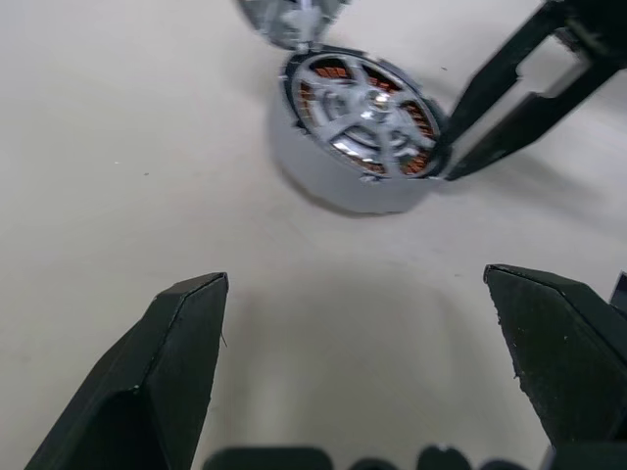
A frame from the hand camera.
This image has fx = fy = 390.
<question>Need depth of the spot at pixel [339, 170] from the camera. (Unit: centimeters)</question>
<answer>The spot at pixel [339, 170] sits about 16.2 centimeters away.</answer>
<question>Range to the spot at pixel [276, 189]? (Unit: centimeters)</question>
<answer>It's 18.2 centimeters away.</answer>
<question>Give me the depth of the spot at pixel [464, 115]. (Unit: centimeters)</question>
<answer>Depth: 17.6 centimeters.</answer>
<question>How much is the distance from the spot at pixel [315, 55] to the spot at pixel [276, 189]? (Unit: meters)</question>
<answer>About 0.068 meters, straight-line.</answer>
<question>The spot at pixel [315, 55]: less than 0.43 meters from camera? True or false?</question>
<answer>true</answer>
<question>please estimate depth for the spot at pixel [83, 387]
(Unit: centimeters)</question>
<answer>Roughly 6.1 centimeters.</answer>
